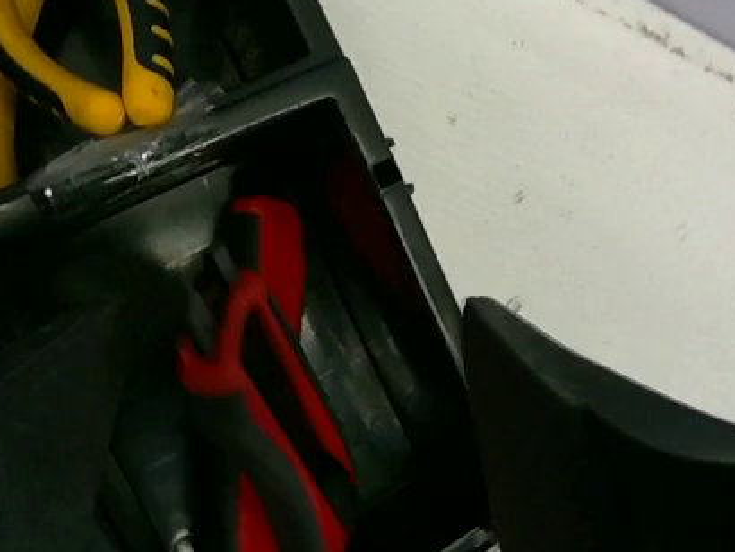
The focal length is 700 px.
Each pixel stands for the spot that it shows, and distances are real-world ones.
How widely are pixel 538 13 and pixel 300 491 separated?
0.734 feet

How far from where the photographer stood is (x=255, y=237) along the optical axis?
0.751ft

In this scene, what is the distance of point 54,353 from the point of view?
0.350 ft

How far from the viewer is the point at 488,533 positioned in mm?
243

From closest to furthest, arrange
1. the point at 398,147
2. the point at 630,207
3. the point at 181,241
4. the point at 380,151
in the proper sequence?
the point at 380,151, the point at 181,241, the point at 398,147, the point at 630,207

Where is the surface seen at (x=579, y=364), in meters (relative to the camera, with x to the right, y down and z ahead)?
(0.031, 0.013, 0.106)

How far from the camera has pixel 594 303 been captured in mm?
311

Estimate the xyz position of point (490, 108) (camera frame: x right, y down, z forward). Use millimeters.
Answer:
(52, -71, 297)

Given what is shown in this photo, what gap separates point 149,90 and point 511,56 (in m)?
0.183

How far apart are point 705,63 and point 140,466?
0.305m

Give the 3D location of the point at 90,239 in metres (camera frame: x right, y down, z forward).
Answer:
(-0.095, -0.013, 0.234)

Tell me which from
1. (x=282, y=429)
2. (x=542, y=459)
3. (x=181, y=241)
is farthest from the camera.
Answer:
(x=181, y=241)

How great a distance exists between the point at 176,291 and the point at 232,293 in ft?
0.123

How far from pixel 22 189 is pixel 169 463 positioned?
0.113 metres

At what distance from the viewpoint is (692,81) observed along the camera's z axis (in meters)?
0.332

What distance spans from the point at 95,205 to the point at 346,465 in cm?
11.6

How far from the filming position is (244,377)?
0.205m

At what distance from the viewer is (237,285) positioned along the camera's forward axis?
215 millimetres

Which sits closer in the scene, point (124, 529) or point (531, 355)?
point (531, 355)

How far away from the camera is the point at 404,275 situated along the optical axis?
0.667ft

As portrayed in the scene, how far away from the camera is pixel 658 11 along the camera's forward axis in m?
0.327

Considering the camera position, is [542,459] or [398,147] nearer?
[542,459]

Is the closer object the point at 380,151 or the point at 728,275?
the point at 380,151
